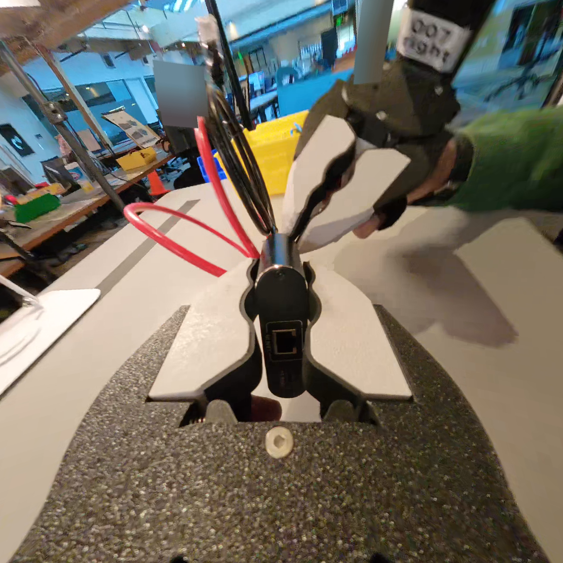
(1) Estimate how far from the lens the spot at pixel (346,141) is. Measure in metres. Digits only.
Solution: 0.154
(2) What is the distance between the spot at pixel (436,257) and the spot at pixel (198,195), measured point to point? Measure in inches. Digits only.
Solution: 23.6
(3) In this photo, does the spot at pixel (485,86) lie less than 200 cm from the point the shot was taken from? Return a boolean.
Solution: false
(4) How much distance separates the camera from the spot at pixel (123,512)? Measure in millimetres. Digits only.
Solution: 41
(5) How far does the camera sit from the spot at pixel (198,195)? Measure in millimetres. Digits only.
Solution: 651
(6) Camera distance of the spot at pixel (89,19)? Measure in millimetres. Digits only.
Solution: 4650
